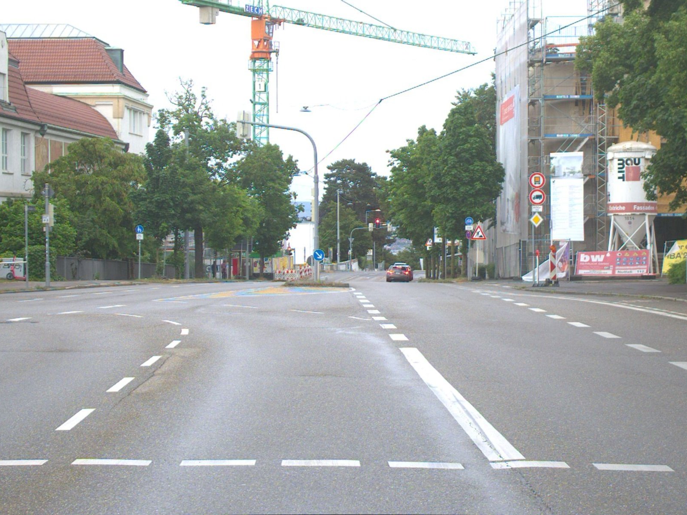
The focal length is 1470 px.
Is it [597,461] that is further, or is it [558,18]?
[558,18]

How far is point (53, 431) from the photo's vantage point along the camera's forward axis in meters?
11.6

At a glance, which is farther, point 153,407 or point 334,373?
point 334,373

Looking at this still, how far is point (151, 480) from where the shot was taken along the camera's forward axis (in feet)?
30.3

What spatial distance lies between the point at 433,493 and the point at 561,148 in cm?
7017

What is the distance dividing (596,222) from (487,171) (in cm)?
692

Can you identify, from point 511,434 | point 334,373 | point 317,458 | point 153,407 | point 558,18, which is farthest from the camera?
point 558,18

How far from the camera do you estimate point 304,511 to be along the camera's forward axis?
8264 mm

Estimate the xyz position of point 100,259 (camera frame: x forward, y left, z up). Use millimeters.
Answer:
(75464, 12468, -120)

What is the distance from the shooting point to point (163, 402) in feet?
44.4

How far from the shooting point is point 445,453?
10469 millimetres

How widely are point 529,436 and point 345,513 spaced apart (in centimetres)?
355

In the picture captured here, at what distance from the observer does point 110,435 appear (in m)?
11.4

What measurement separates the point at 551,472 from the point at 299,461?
5.59 ft

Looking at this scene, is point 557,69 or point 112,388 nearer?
point 112,388

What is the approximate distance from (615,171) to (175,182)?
898 inches

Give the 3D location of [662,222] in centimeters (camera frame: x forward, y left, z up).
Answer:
(7076, -1535, 169)

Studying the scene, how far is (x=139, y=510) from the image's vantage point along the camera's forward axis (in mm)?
8119

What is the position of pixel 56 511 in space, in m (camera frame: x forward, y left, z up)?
(8.06, 1.57, -1.38)

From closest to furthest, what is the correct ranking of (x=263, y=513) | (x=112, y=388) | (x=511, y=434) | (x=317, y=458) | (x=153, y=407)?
1. (x=263, y=513)
2. (x=317, y=458)
3. (x=511, y=434)
4. (x=153, y=407)
5. (x=112, y=388)

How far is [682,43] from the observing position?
40344 mm

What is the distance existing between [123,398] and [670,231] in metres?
68.1

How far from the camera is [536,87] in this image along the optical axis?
252 ft
